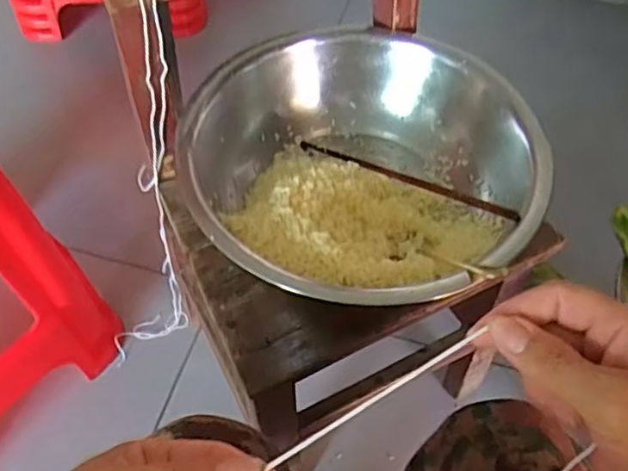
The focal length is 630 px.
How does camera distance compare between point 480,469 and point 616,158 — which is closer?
point 480,469

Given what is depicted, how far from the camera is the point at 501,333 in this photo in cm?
28.8

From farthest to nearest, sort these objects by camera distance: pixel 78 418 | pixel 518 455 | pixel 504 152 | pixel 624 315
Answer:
pixel 78 418
pixel 504 152
pixel 518 455
pixel 624 315

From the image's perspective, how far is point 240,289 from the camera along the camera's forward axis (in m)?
0.573

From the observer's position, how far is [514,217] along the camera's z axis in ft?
1.711

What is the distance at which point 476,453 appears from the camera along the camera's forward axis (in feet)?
1.319

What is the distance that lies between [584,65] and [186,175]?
3.659ft

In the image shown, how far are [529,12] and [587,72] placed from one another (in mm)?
186

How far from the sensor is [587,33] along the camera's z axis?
4.582 ft

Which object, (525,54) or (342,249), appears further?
(525,54)

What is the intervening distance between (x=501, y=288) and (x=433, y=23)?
0.898m

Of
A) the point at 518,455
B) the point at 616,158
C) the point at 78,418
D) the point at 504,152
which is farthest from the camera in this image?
the point at 616,158

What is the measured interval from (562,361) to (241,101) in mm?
371

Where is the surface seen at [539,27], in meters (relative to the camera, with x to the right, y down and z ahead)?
(0.496, -0.458, 1.400)

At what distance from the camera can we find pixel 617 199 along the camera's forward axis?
3.886 feet

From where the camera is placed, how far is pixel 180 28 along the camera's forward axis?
4.504 feet

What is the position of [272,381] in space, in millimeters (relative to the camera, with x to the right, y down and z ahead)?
(-34, 120, 519)

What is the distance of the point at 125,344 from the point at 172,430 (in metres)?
0.538

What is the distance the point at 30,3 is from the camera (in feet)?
4.237

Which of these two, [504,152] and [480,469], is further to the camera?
[504,152]

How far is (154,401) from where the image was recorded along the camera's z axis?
86.1 cm

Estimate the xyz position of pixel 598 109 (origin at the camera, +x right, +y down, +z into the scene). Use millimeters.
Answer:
(593, -262, 1326)

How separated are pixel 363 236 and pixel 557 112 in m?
0.930
